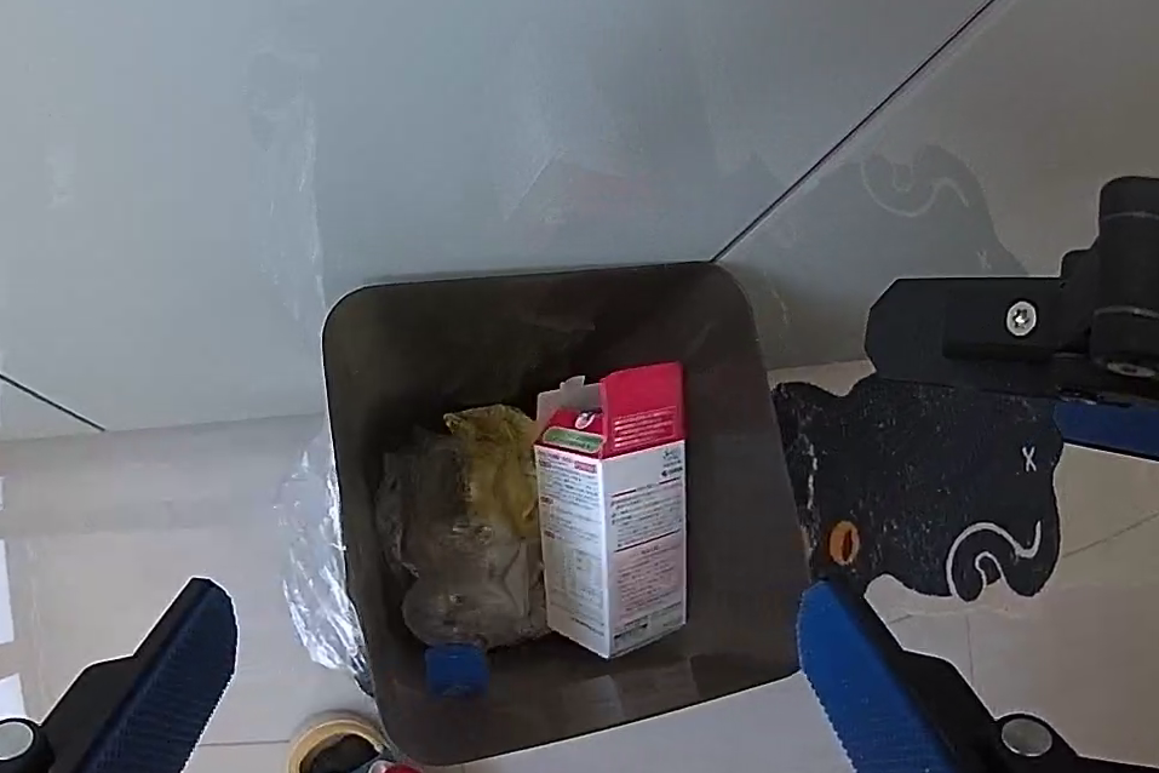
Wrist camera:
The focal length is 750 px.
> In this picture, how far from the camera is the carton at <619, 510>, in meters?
The camera is 0.366 m from the carton at <619, 510>.
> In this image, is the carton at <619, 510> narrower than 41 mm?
No.
